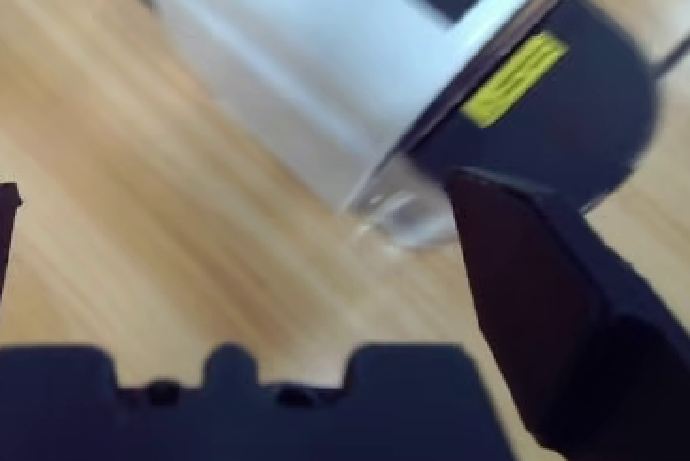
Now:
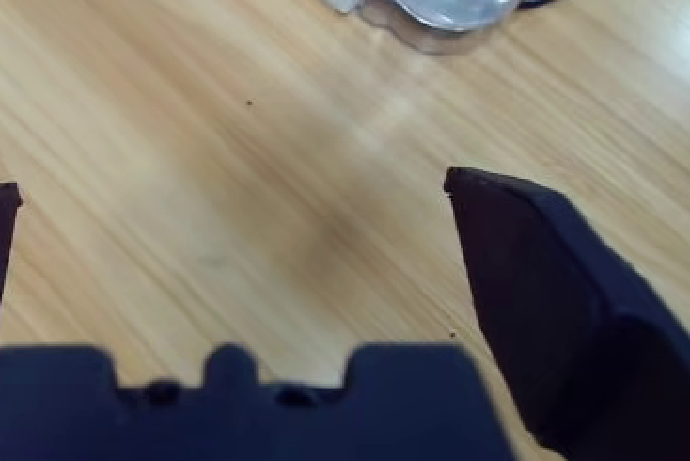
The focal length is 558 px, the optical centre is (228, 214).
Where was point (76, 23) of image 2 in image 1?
[116, 210]
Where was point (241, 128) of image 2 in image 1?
[250, 307]
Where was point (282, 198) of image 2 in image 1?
[283, 367]
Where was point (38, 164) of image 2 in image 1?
[89, 332]
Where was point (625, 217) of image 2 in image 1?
hidden
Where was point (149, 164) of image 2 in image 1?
[178, 335]
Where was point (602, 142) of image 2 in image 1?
hidden
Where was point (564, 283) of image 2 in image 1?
on the gripper
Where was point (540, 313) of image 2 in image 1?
on the gripper
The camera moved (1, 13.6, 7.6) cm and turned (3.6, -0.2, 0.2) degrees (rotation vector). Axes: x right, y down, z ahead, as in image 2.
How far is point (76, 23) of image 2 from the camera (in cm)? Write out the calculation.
In image 1: (116, 210)
Lens distortion: small
Without the rotation = (116, 210) rotated by (-3.6, 0.2, -0.2) degrees = (118, 245)
Shift in y = 245 - 23 = 222 px
Pixels from centre = 245 - 214 = 31 px
Depth = (focal length * move down - pixels from centre * move ahead) / shift = (558 * 13.6 - 31 * 7.6) / 222 = (7588.8 - 235.6) / 222 = 7353.2 / 222 = 33.1 cm
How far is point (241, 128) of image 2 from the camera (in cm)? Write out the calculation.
In image 1: (250, 307)
Lens distortion: small
Without the rotation = (250, 307) rotated by (-3.6, 0.2, -0.2) degrees = (253, 343)
Shift in y = 343 - 128 = 215 px
Pixels from centre = 343 - 214 = 129 px
Depth = (focal length * move down - pixels from centre * move ahead) / shift = (558 * 13.6 - 129 * 7.6) / 215 = (7588.8 - 980.4) / 215 = 6608.4 / 215 = 30.7 cm
